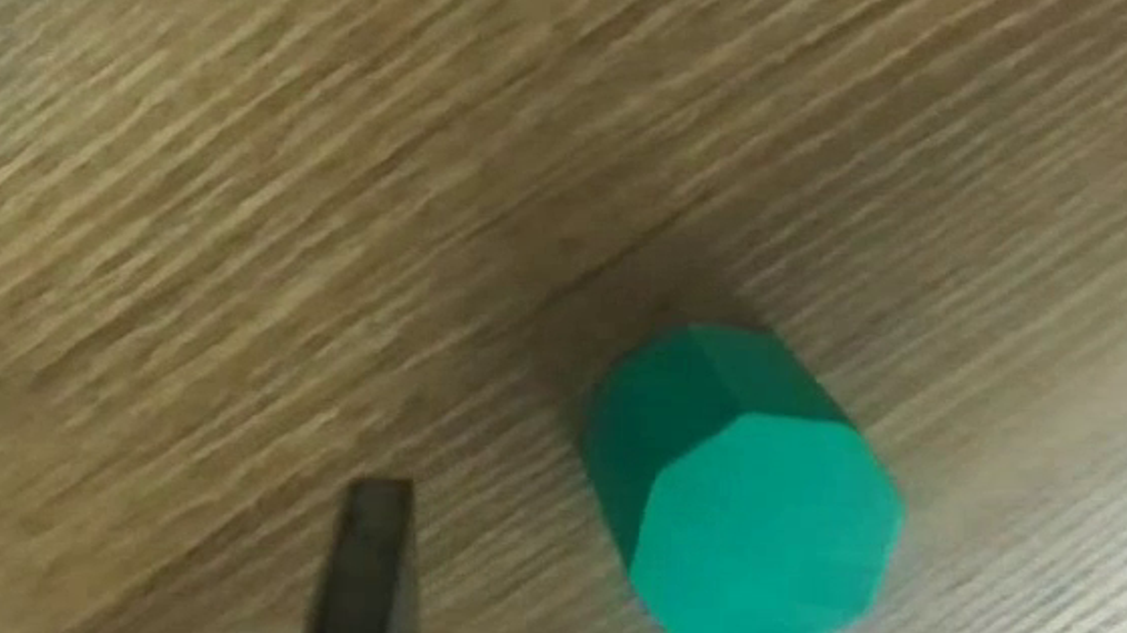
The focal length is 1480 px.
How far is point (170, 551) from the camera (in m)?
0.236
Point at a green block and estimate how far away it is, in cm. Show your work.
Location: (742, 484)
Endpoints: (625, 565), (846, 417)
Span in the image = √((846 - 625)² + (565 - 417)²) = 266 px
True span ≈ 3.6 cm
Depth = focal length · true span / span in the image = 1480 · 3.6 / 266 = 20.0 cm
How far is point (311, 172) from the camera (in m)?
0.219
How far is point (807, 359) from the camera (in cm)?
24.0
